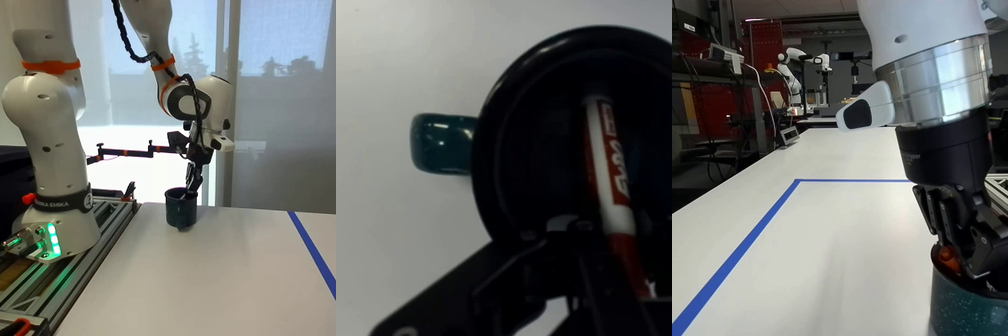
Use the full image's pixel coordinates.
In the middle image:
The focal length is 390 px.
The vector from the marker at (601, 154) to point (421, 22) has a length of 14cm.
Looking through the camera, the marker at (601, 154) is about 16cm away.
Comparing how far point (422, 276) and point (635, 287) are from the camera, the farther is point (422, 276).
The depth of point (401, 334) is 8cm.
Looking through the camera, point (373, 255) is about 25cm away.
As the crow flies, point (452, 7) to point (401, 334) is 19cm.
